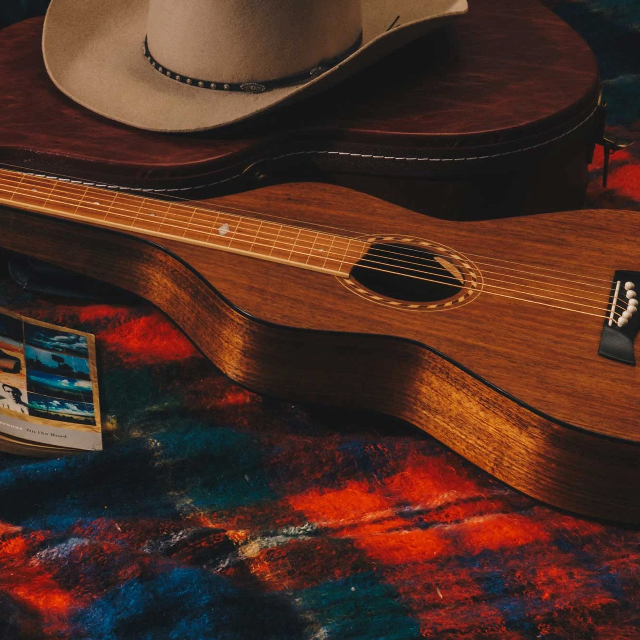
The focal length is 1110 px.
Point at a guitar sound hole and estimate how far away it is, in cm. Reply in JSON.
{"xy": [406, 273], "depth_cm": 91.6}
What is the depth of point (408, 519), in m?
0.873
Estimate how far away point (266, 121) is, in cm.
98.6
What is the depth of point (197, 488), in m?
0.886
